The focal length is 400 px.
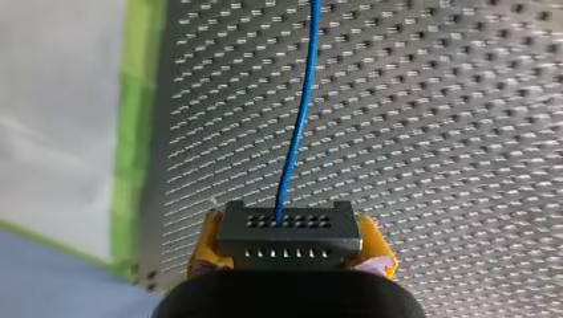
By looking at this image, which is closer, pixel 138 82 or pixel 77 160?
pixel 138 82

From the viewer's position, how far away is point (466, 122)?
0.368 meters

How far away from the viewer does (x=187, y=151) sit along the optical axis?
1.555 ft

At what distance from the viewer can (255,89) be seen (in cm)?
40.5

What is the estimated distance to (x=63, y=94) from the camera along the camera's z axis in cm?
48.6

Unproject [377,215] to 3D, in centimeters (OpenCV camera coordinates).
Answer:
(10.8, 5.1, 45.5)

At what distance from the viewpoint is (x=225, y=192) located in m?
0.496

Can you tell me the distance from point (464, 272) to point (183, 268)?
15.25 inches

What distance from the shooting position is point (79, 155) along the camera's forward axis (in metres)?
0.534

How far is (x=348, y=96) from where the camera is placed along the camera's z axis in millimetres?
384

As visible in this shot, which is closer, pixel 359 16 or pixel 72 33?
pixel 359 16

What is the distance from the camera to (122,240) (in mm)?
605

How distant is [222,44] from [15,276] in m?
0.636

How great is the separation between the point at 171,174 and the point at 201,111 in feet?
0.346

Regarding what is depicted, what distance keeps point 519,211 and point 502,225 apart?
0.026 metres

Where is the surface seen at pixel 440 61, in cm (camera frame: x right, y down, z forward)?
(13.5, -9.4, 34.5)

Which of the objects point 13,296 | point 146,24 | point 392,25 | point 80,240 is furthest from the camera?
point 13,296

